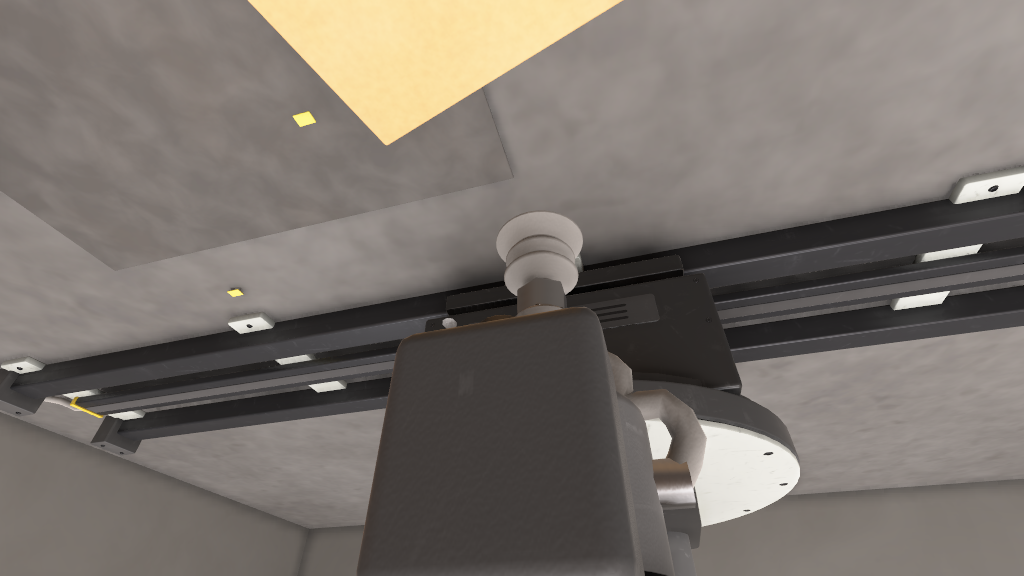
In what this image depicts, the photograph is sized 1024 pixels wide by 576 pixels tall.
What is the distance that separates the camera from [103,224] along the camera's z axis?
0.543 meters

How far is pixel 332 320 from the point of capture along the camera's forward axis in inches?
26.24

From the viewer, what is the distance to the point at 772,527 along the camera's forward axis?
1.342 m

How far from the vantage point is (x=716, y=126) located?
447 mm

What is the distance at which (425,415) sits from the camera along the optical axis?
62 mm

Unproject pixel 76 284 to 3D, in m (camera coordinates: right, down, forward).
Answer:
(-0.593, -0.005, 0.635)

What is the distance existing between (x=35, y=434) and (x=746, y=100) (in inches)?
57.02

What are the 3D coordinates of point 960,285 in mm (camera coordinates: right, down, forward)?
(565, -3, 588)

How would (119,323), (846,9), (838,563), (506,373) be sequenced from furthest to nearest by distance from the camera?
1. (838,563)
2. (119,323)
3. (846,9)
4. (506,373)

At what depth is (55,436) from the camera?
3.395ft

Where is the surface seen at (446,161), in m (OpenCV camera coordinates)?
(-0.067, -0.128, 0.474)

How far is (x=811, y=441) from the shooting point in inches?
41.61

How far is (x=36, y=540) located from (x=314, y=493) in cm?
58.4

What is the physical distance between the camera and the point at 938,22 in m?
0.375

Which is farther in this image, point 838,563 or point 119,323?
point 838,563

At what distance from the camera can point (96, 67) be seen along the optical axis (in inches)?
15.79

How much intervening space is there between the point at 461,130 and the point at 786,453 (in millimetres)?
425

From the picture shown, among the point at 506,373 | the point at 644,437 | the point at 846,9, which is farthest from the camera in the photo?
the point at 846,9

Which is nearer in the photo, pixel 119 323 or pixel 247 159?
pixel 247 159

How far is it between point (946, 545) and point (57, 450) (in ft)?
7.115

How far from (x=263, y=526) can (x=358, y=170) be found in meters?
1.538

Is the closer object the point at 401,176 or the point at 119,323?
the point at 401,176

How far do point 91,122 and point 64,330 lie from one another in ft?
1.520
